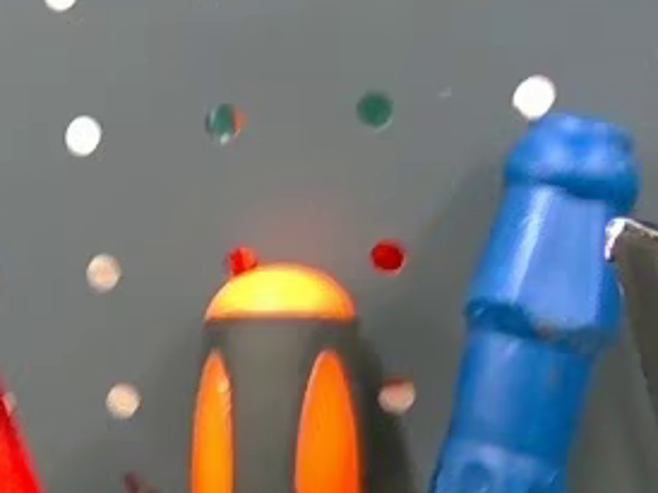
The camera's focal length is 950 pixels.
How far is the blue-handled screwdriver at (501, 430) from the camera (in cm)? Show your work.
True size ≈ 1.8 cm
Opposite edges: (450, 417), (569, 447)
Size in pixels = √((569 - 450)² + (447 - 417)²) = 123 px
Distance from the camera = focal length × true size / size in pixels = 950 × 1.8 / 123 = 13.9 cm
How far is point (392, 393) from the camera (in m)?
0.177
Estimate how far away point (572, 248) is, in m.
0.143
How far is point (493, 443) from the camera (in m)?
0.142
